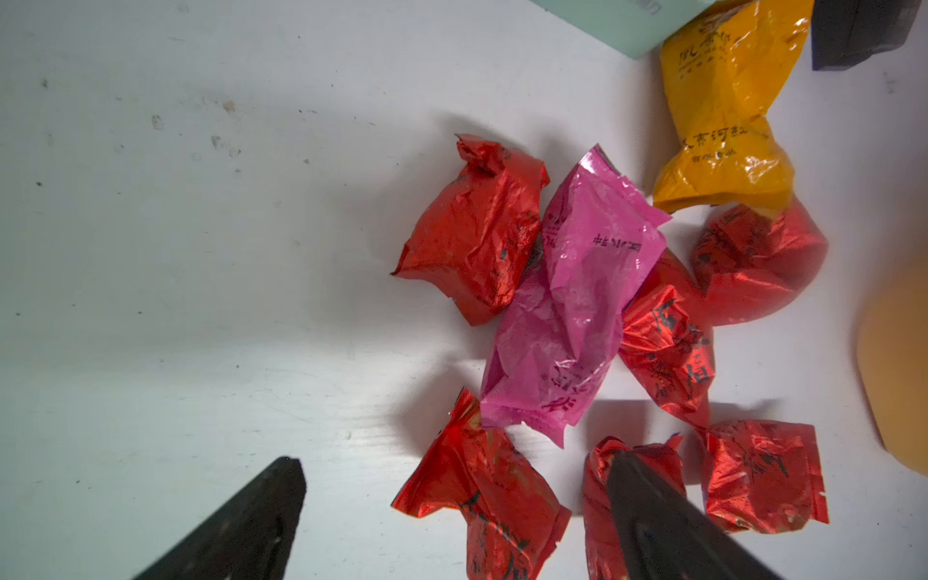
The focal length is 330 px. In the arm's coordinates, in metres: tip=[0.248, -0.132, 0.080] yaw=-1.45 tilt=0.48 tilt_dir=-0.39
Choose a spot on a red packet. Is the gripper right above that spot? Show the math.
Red packet: at (469, 246)
Spot straight below the gripper: (426, 384)
Gap right in the image ≈ 0.014 m
Gap up in the image ≈ 0.064 m
Image right, in the arm's axes = (cos(yaw), sin(yaw)) = (cos(-1.45), sin(-1.45)) = (0.121, -0.993)
Image up, in the arm's axes = (-sin(yaw), cos(yaw)) = (0.993, 0.121)
Move = gap right × image right + gap up × image up = 0.014 × (0.121, -0.993) + 0.064 × (0.993, 0.121) = (0.065, -0.006) m
New position = tip + move = (0.248, -0.132) + (0.065, -0.006) = (0.313, -0.138) m
Distance to move = √(0.065² + (-0.006)²) = 0.065 m
Lined up (within 0.02 m)? 0.065 ≥ 0.02, so no
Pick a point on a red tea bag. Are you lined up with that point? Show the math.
Red tea bag: at (761, 466)
Spot straight below the gripper: (426, 384)
Gap right in the image ≈ 0.200 m
Gap up in the image ≈ -0.057 m
Image right, in the arm's axes = (cos(yaw), sin(yaw)) = (cos(-1.45), sin(-1.45)) = (0.121, -0.993)
Image up, in the arm's axes = (-sin(yaw), cos(yaw)) = (0.993, 0.121)
Move = gap right × image right + gap up × image up = 0.200 × (0.121, -0.993) + (-0.057) × (0.993, 0.121) = (-0.032, -0.205) m
New position = tip + move = (0.248, -0.132) + (-0.032, -0.205) = (0.216, -0.337) m
Distance to move = √((-0.032)² + (-0.205)²) = 0.207 m
Lined up (within 0.02 m)? 0.207 ≥ 0.02, so no
